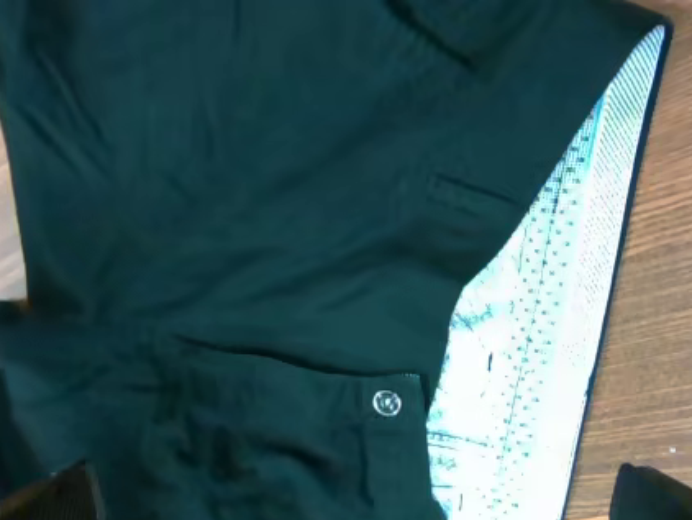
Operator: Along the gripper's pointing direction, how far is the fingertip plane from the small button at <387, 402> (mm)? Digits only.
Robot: 174
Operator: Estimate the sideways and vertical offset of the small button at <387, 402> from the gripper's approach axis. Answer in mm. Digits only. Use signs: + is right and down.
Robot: (9, 108)
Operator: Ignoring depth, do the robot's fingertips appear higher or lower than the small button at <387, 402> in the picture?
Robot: lower
